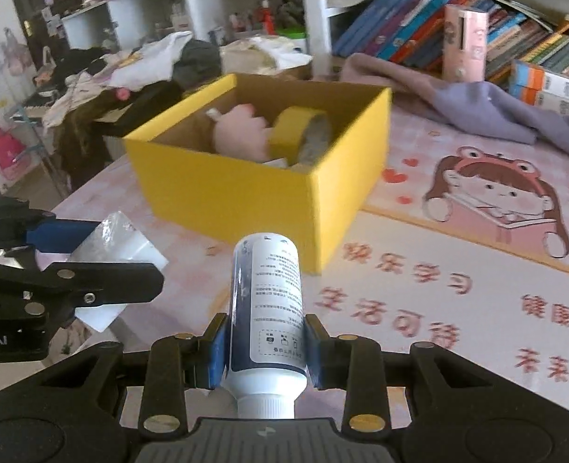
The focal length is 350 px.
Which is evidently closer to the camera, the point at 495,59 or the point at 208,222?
the point at 208,222

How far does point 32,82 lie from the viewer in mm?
1861

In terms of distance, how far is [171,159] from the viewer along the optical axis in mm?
330

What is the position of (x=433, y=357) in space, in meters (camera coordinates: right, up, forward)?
(0.038, -0.032, 0.079)

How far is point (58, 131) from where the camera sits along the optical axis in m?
0.77

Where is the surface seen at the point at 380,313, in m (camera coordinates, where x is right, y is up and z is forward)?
(0.086, -0.073, 0.298)

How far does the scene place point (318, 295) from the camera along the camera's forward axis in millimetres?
321

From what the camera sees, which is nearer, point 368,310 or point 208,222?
point 368,310

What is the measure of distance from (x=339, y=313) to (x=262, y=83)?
334 millimetres

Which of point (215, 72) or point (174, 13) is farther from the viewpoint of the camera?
point (174, 13)

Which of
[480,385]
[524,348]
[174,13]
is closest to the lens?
[480,385]

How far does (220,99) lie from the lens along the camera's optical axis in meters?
0.47

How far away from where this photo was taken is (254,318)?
121 millimetres

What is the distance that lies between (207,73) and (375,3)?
42.2 centimetres

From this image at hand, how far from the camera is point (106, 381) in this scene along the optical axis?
0.210 feet

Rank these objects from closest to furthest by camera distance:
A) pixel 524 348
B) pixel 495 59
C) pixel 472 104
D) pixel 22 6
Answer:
1. pixel 524 348
2. pixel 472 104
3. pixel 495 59
4. pixel 22 6

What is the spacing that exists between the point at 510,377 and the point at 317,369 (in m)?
0.24

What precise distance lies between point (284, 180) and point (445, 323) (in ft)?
0.62

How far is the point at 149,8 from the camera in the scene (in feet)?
3.46

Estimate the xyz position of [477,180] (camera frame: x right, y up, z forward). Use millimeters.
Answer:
(267, 71, 425)

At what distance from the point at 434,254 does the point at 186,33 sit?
77.7cm

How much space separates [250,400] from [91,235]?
11.8 centimetres

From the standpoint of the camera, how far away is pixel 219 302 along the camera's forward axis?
325 millimetres
